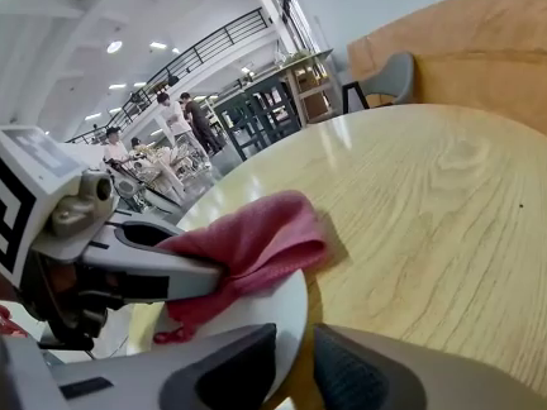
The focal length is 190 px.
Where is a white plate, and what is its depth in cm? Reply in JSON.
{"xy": [281, 305], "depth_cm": 13.6}
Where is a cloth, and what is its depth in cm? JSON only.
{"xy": [272, 237], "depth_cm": 16.3}
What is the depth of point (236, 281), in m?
0.15
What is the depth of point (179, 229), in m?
0.17
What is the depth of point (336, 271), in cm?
13.8
